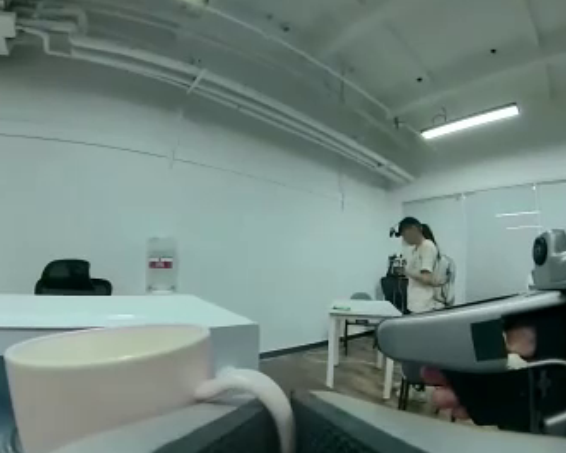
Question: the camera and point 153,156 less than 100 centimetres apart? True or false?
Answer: False

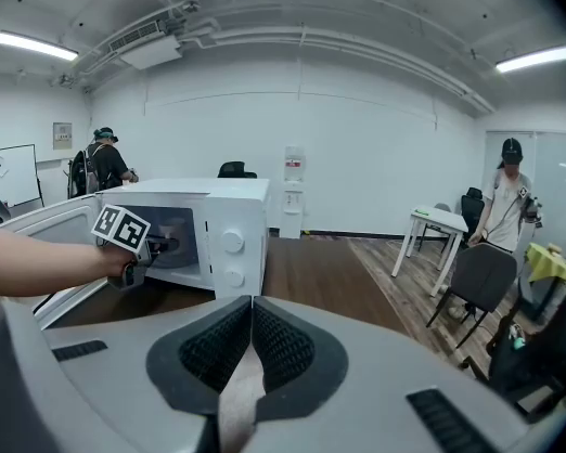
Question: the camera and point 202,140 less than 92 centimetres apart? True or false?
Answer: False

